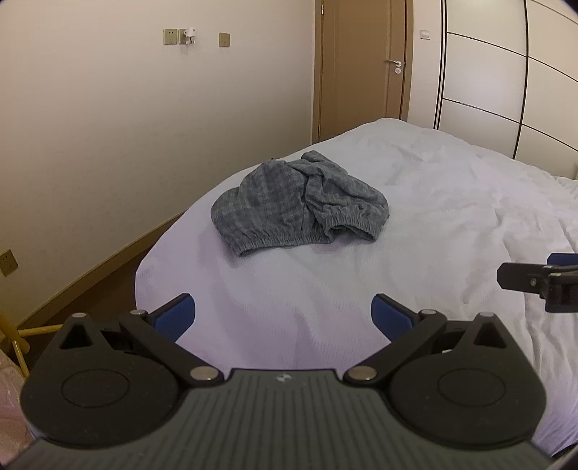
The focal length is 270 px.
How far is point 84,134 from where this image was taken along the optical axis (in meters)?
0.85

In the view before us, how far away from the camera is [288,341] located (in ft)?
0.87

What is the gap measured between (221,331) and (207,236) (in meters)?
0.15

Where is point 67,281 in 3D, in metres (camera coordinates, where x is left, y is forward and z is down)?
(1.111, 0.984, 0.253)

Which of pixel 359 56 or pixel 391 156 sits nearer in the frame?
pixel 391 156

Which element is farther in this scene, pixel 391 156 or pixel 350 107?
pixel 350 107

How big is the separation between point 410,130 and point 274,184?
3.557 ft

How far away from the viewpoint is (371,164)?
67.5cm

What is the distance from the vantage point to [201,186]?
1.66m

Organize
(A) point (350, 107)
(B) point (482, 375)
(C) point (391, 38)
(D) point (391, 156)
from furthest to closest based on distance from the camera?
(A) point (350, 107) → (C) point (391, 38) → (D) point (391, 156) → (B) point (482, 375)

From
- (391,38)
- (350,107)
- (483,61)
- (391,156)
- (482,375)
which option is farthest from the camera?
(350,107)

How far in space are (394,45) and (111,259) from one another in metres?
2.83

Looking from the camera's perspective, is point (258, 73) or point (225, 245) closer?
point (225, 245)

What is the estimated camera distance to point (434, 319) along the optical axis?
8.3 cm

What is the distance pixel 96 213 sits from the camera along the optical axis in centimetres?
105.5

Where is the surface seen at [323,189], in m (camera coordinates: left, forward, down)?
(-0.053, 0.396, -0.063)

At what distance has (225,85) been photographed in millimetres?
1496

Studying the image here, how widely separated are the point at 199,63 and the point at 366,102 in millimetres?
1743

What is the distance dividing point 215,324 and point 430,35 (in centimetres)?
273.0

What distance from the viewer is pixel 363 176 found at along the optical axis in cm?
59.6

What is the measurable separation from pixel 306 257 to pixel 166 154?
128.8 cm

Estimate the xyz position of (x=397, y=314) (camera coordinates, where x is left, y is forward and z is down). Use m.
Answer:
(-0.048, 0.107, 0.036)

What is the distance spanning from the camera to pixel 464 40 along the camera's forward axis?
1477 mm
